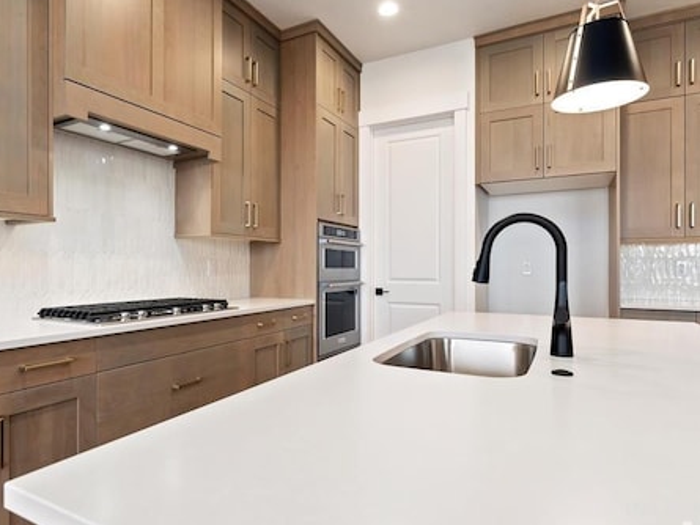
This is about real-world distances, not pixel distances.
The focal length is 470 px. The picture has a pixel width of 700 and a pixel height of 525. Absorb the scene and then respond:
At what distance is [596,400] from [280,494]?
2.12 feet

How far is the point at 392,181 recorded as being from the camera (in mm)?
3935

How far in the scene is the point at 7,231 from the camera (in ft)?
6.10

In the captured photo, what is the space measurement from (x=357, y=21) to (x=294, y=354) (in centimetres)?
231

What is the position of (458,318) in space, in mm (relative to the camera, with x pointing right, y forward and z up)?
(495, 2205, -257)

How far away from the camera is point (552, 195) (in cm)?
374

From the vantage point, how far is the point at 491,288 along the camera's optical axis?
386cm

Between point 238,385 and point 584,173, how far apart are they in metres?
2.58

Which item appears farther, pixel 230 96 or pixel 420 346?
pixel 230 96

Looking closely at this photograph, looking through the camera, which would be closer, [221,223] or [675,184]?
[221,223]

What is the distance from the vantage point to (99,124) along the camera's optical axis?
1.97 m

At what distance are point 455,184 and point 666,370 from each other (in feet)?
8.61

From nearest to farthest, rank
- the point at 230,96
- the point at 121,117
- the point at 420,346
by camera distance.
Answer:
the point at 420,346 < the point at 121,117 < the point at 230,96

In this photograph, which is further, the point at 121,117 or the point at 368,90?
the point at 368,90

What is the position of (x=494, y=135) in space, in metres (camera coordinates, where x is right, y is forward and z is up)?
(1.03, 3.45, 0.91)

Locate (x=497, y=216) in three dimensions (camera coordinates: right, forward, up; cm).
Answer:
(118, 388, 38)

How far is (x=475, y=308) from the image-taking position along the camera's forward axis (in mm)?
3528

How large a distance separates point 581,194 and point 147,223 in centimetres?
309

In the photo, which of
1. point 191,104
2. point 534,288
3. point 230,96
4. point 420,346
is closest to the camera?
point 420,346

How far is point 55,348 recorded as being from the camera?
5.01 feet

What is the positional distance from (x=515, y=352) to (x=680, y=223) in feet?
7.69

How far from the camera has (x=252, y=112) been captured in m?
3.05

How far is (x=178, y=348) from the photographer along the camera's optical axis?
2046 millimetres
